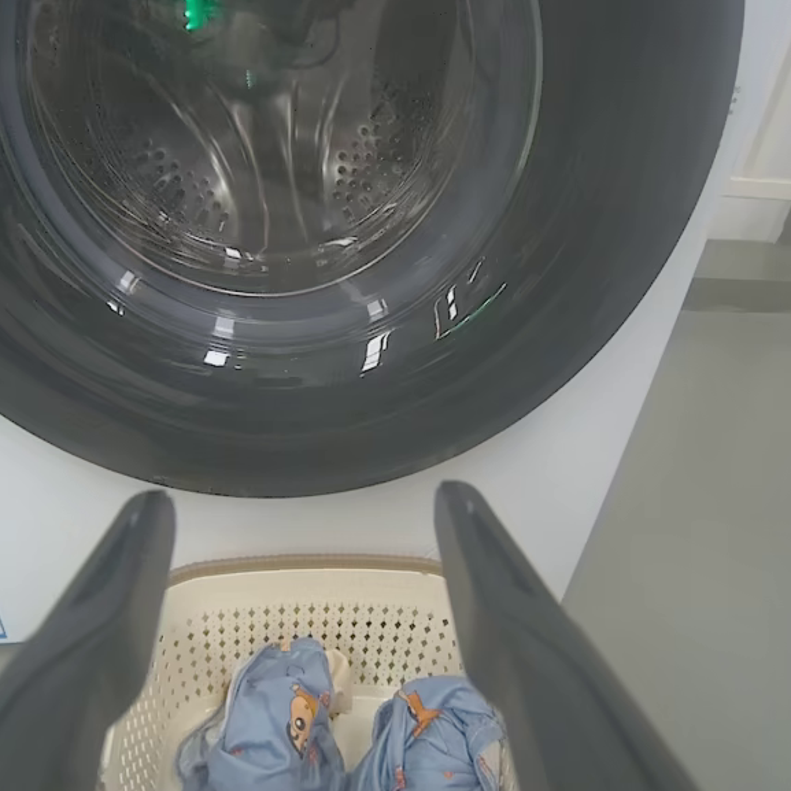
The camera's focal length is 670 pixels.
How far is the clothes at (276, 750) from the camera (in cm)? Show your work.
Physical size ≈ 12.4 cm
Edge pixels: (178, 750), (339, 750)
Apparent size = 339 − 178 = 161 px
Depth = focal length × physical size ÷ apparent size = 670 × 12.4 ÷ 161 = 51.6 cm
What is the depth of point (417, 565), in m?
0.556
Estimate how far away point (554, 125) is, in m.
0.384
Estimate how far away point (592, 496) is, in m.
0.588
